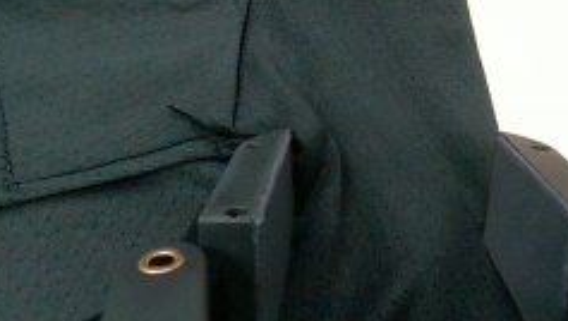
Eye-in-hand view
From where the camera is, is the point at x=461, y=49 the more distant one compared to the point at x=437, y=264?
yes
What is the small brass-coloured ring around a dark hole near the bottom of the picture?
Eyelet
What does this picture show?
A close-up of dark fabric with seams and folds, with dark gripper jaws in front of it and a brass-ringed hole in a dark piece near the bottom.
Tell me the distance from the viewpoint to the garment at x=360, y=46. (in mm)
125
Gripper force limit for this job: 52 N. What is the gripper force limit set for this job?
52 N
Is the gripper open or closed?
Open, jaws apart
